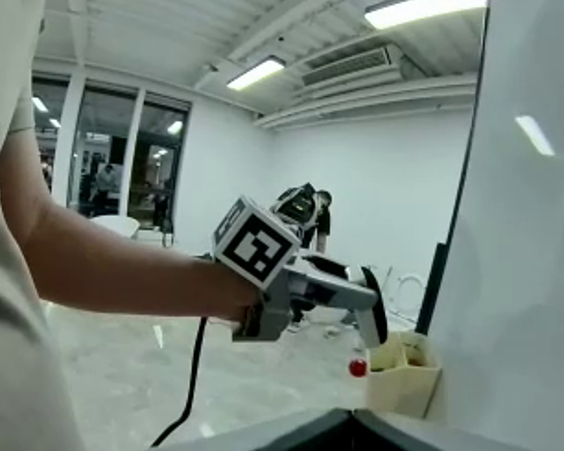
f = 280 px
Would you say the box located at <402, 381> lies more than 0.5m from where the camera is? Answer yes or no.
No

Would you say the surface at <336, 85> lies more than 5.4m from where the camera is? Answer yes or no.
No

Would you say the surface at <161, 236> lies more than 6m from where the camera is? Answer yes or no.
No

Would you say the surface at <124, 437> lies more than 0.6m from where the camera is? Answer yes or no.
Yes

Would you say the surface at <128, 433> lies more than 0.8m from where the camera is? Answer yes or no.
Yes

Would you say the surface at <336, 13> lies more than 0.92m from where the camera is? Answer yes or no.
Yes

The surface at <338, 312> and the surface at <329, 393>: which one is nearer to the camera?
The surface at <329, 393>

